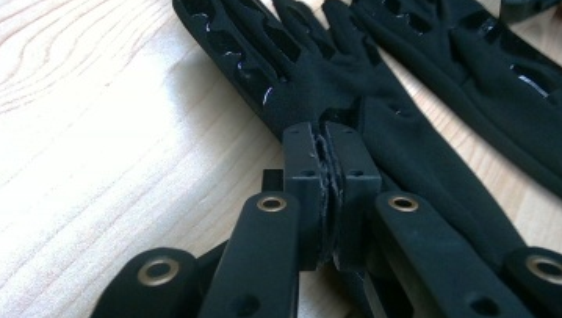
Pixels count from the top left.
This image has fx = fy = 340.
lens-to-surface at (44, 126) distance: 11.9 centimeters
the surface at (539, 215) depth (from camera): 17.0 centimeters
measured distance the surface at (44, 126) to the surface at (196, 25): 6.6 centimeters
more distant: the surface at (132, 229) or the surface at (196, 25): the surface at (196, 25)
